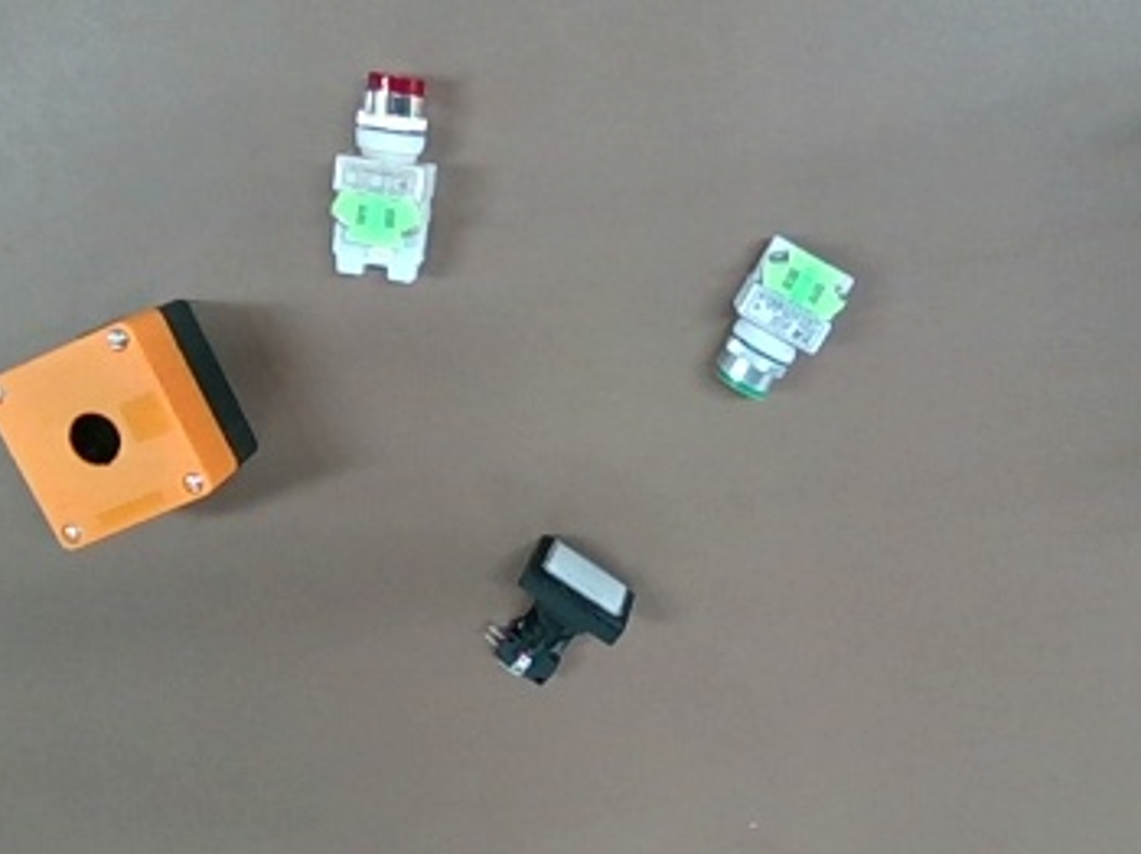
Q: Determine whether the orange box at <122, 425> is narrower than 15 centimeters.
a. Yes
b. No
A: a.
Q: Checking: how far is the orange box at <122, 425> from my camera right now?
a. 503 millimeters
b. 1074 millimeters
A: a.
